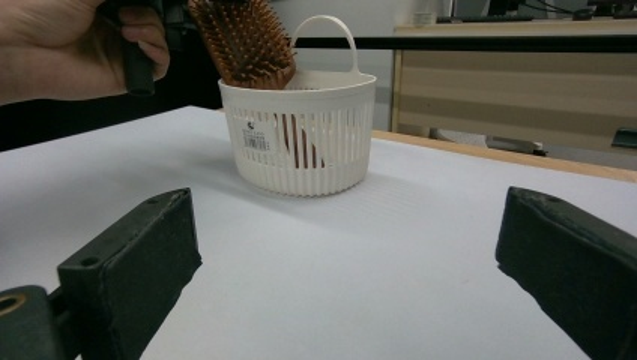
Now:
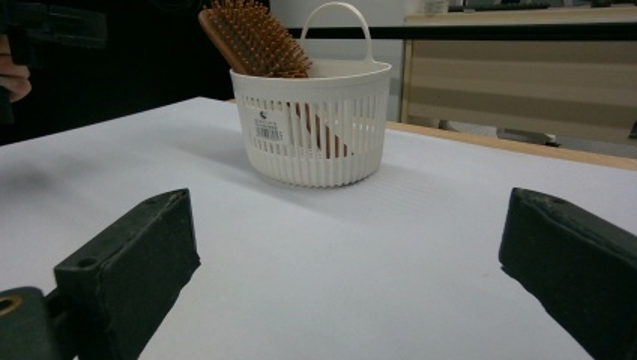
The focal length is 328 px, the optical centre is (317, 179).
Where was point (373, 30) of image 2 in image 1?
[362, 42]
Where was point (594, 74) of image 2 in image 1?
[577, 84]
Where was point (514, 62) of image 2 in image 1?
[501, 72]
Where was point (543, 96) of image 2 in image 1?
[529, 105]
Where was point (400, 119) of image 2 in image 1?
[391, 127]
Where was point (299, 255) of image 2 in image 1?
[285, 264]
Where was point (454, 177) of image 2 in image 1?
[439, 186]
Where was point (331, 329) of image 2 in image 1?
[314, 337]
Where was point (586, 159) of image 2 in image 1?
[568, 168]
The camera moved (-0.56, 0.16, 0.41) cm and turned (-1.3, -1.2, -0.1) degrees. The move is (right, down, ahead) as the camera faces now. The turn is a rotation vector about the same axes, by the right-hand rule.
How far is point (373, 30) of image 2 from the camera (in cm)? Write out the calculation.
Same point in image 1: (362, 42)
Lens distortion: small
Without the rotation = (362, 42) rotated by (1.3, 1.2, 0.1) degrees = (370, 33)
Parallax in x = 370 − 373 = -3 px, too small to triangulate
Estimated depth ≈ 113.4 cm
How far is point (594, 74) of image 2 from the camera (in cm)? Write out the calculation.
Same point in image 1: (577, 84)
Lens distortion: small
Without the rotation = (577, 84) rotated by (1.3, 1.2, 0.1) degrees = (590, 75)
Parallax in x = 590 − 594 = -4 px, too small to triangulate
Estimated depth ≈ 106.7 cm
